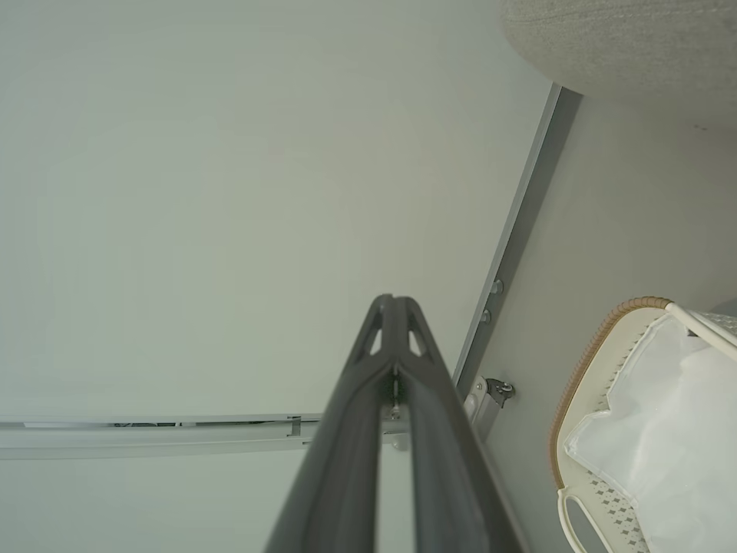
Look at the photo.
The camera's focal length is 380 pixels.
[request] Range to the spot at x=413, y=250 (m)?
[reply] ~0.775 meters
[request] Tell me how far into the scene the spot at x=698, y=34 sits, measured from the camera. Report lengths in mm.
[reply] ~165 millimeters
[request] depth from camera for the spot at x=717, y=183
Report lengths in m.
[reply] ~0.426 meters
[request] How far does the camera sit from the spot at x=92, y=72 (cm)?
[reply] ~54.6 centimeters
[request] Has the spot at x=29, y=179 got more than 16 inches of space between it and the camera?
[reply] yes
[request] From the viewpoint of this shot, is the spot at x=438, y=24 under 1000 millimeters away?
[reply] yes
